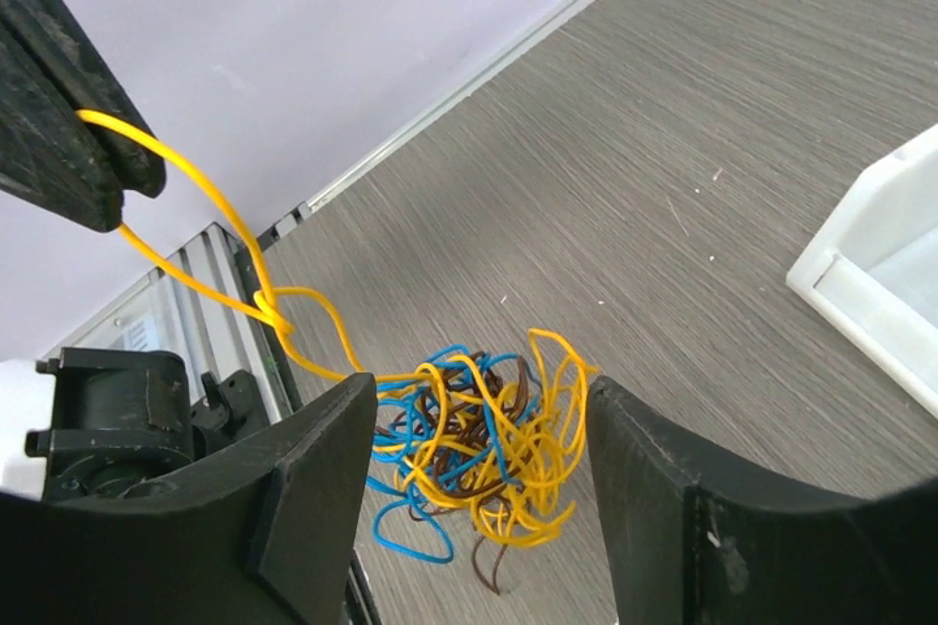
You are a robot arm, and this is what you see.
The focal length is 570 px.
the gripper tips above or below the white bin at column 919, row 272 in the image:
Below.
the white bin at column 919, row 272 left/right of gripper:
Right.
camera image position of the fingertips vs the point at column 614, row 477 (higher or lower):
Higher.
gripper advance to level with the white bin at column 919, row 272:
0.126 m.
